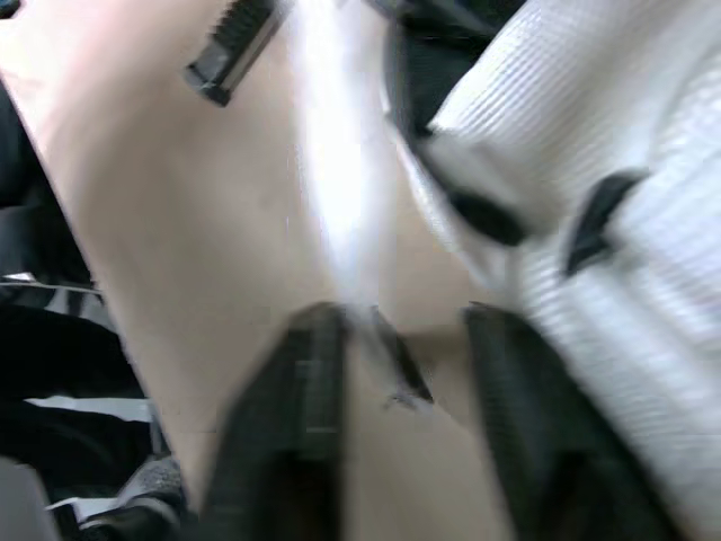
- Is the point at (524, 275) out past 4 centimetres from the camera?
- Yes
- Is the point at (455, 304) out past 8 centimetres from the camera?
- Yes
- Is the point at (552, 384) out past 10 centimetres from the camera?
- No
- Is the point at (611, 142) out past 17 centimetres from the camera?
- No
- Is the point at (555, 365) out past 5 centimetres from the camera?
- Yes
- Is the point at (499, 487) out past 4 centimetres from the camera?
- Yes
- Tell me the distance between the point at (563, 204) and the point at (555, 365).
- 2.8 centimetres
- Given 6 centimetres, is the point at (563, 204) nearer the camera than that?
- No
